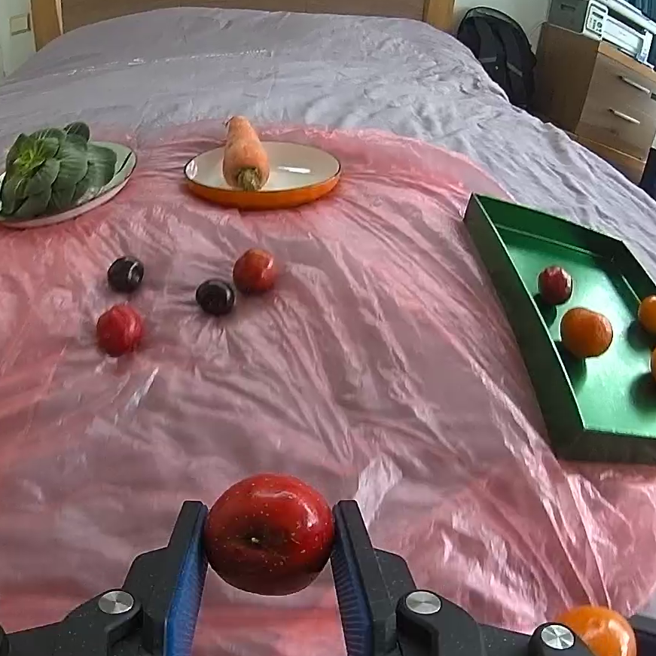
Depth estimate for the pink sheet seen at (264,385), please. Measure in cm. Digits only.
27.9
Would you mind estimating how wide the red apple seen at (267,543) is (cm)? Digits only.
3.0
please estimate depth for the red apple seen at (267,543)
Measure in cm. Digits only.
9.9
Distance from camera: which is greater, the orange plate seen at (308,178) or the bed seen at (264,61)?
bed
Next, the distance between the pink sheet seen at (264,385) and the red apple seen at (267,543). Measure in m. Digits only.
0.185
